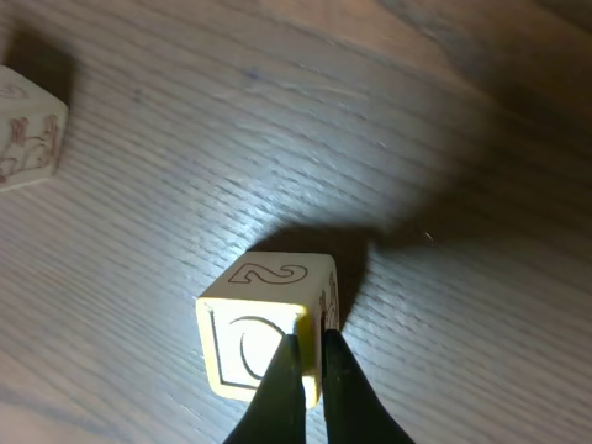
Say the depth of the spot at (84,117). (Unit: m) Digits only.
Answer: 0.131
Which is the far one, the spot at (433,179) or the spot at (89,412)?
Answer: spot at (89,412)
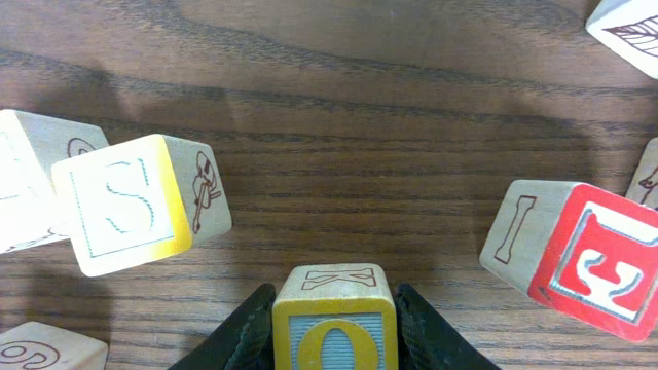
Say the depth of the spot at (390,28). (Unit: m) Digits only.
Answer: 0.107
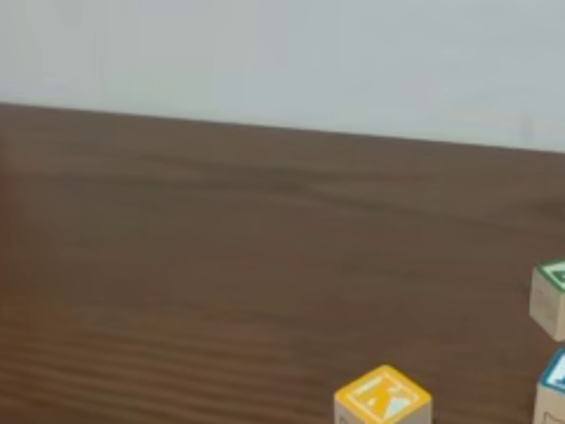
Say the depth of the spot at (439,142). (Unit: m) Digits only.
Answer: 0.620
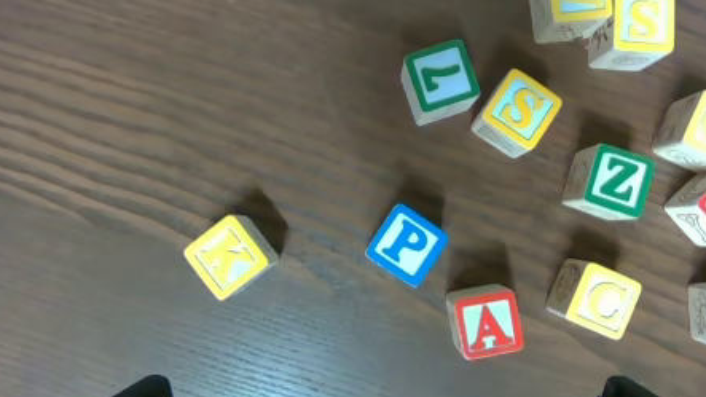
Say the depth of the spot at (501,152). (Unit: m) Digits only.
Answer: 0.276
